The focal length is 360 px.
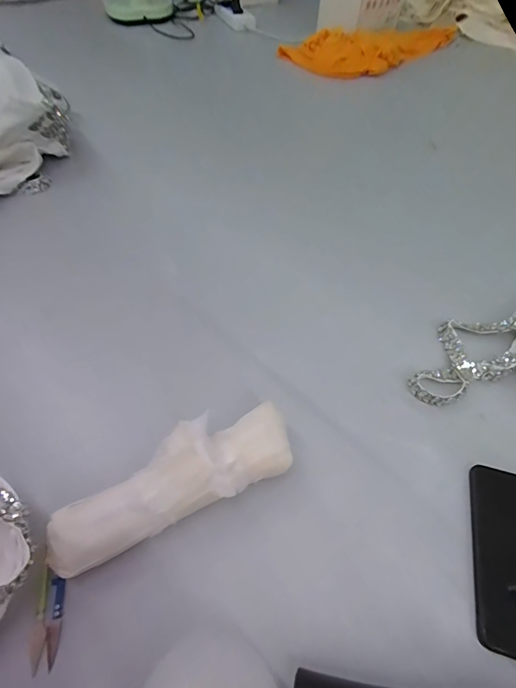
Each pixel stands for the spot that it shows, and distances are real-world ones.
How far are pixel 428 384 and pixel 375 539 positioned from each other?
0.681 ft

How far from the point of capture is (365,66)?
1021 mm

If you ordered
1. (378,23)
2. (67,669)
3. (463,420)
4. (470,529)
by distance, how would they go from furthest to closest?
(378,23)
(463,420)
(470,529)
(67,669)

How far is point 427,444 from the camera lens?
1.398ft

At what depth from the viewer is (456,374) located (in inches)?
18.56

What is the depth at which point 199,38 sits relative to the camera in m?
1.324

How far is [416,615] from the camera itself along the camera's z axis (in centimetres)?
33.0

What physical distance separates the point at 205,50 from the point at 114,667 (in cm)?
174.2

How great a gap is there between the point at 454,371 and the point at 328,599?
30.7cm

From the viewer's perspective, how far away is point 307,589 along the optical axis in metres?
0.340

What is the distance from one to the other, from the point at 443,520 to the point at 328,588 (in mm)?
136

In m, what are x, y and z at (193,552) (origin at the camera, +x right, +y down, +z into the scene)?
(-0.064, 0.206, 0.360)

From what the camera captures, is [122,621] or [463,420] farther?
[463,420]

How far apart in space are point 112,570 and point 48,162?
769mm

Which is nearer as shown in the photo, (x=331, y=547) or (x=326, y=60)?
(x=331, y=547)

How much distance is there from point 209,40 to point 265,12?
260 millimetres

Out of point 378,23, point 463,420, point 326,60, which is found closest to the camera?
point 463,420

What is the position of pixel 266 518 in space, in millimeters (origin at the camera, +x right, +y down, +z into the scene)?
(9, 182, 381)

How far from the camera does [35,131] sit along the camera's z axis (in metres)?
0.677

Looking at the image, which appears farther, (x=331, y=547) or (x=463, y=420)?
(x=463, y=420)

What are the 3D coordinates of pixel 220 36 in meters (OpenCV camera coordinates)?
(-0.138, -1.121, 1.329)

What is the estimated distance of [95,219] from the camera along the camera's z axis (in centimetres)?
80.9

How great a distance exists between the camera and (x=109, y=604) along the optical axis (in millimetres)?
334
